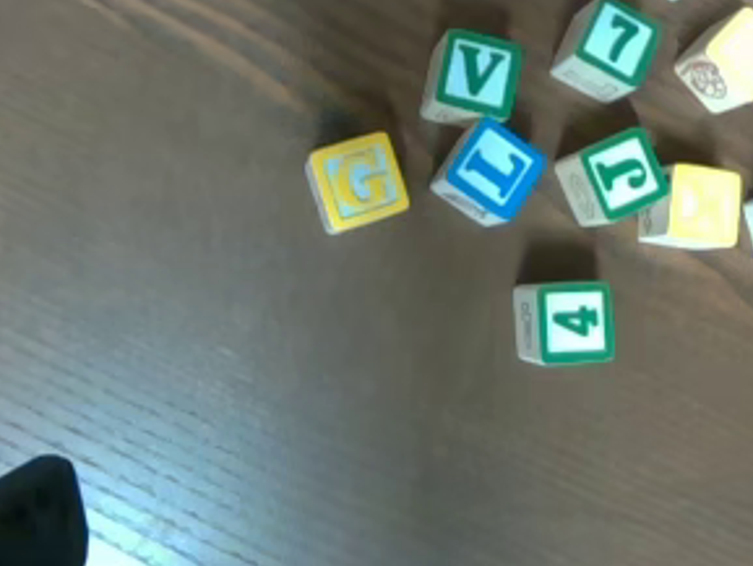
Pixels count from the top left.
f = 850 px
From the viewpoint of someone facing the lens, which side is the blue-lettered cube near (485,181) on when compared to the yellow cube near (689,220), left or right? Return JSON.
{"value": "right"}

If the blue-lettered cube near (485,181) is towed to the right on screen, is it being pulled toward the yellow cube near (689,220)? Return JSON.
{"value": "yes"}

